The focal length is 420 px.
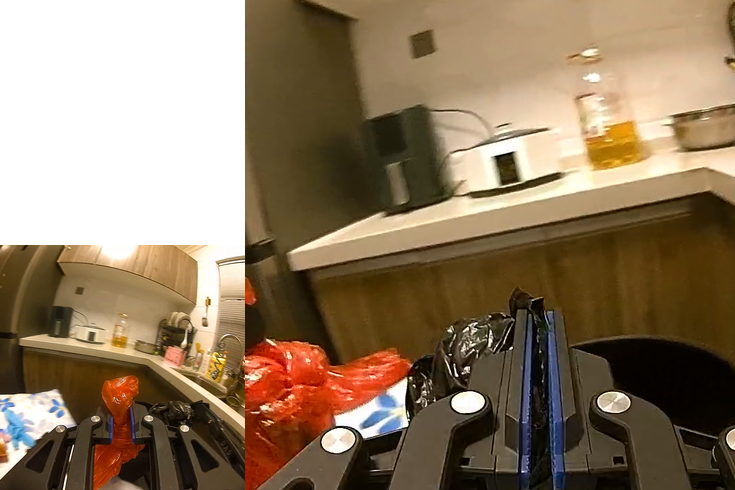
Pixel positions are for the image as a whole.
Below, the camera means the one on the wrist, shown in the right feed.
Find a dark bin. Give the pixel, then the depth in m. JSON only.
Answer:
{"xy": [680, 380], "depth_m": 0.322}

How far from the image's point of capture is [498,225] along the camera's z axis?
2.699 ft

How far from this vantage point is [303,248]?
0.990m

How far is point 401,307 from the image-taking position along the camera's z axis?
3.092 feet

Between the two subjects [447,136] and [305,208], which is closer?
[305,208]

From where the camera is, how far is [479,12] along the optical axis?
123.8 centimetres

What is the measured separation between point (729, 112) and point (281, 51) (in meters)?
1.244

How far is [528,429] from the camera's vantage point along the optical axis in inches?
3.12

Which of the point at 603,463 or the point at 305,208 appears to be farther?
the point at 305,208

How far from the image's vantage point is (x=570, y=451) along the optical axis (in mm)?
72

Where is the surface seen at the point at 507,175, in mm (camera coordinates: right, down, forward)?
(43, -173, 1028)

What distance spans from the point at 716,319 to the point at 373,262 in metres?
0.767

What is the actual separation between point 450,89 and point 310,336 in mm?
888

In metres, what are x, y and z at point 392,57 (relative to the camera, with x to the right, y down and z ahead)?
(-0.362, -0.657, 1.346)

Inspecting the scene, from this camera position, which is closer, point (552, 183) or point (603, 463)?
point (603, 463)

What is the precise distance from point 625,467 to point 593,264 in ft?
2.510

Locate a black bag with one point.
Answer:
[469, 352]

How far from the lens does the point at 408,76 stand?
1.348 metres

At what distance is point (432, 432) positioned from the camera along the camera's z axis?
7.4cm
